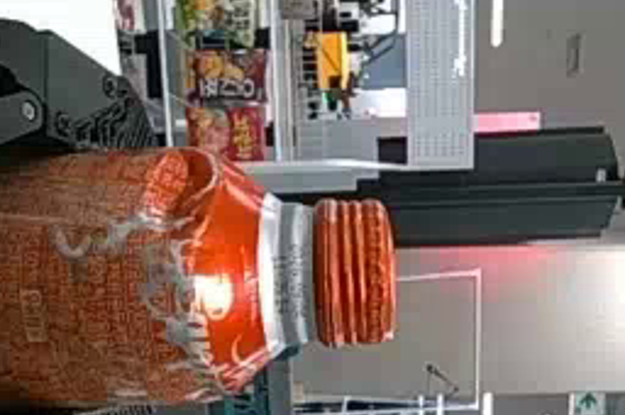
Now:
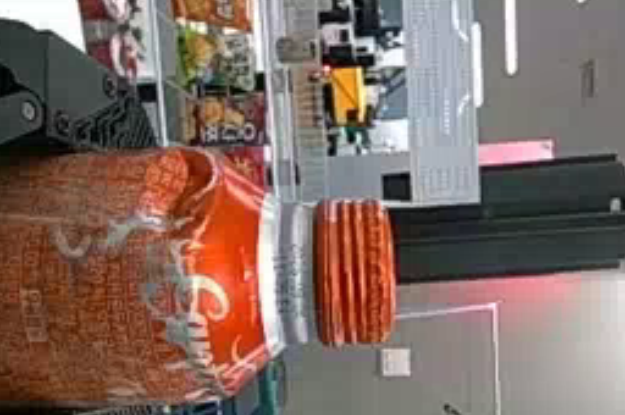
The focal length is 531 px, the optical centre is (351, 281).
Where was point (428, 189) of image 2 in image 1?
[424, 155]
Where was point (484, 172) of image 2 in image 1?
[479, 139]
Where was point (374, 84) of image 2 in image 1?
[357, 51]
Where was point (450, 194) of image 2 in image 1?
[445, 160]
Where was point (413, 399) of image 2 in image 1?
[396, 360]
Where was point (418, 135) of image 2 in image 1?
[416, 103]
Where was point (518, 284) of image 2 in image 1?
[501, 253]
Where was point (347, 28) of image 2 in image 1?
out of view
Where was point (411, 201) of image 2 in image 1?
[406, 165]
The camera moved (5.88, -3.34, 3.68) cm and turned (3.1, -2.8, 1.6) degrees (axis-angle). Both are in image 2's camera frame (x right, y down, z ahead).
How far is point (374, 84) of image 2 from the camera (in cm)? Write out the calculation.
Match in image 1: (357, 51)
Lens distortion: small
Corrected for the turn = (357, 51) rotated by (-3.1, 2.8, -1.6) degrees = (377, 84)
Parallax in x = 377 - 374 = 3 px, too small to triangulate
Depth ≈ 806.5 cm
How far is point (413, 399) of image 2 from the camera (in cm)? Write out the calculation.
Match in image 1: (396, 360)
Lens distortion: small
Corrected for the turn = (396, 360) rotated by (-3.1, 2.8, -1.6) degrees = (425, 388)
Parallax in x = 425 - 413 = 12 px
Pixels from centre = 425 - 351 = 74 px
Depth = (focal length × move right - pixels from centre × move ahead) / parallax = (531 × 5.88 - 74 × 3.68) / 12 = (3122.28 - 272.32) / 12 = 2849.96 / 12 = 237.5 cm
